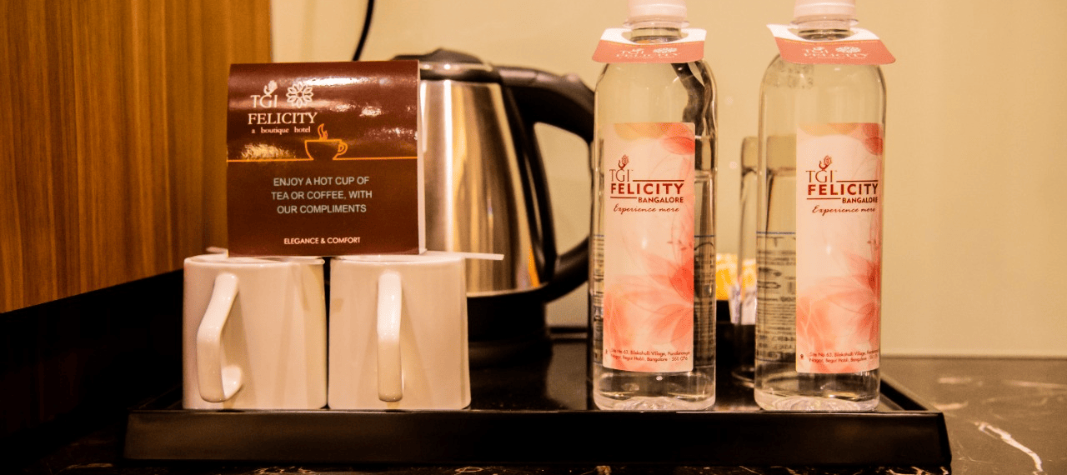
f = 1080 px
[request] Not the length, the width: how wide is the white ceramic mug at (398, 332)? A rough figure will do.
[reply] 72 millimetres
[request] camera to the kettle lid distance pls
A rough figure will do.
[reply] 706 millimetres
[request] Next, the distance between the bottle neck seal tag at (831, 48) and the kettle lid at (453, 67). A rough figure will do.
[reply] 250 millimetres
[request] Give me the longest visible dimension of the bottle neck seal tag at (831, 48). A rough figure will do.
[reply] 62 millimetres
[request] Need the black tray's length. A rough figure will do.
[reply] 424 millimetres
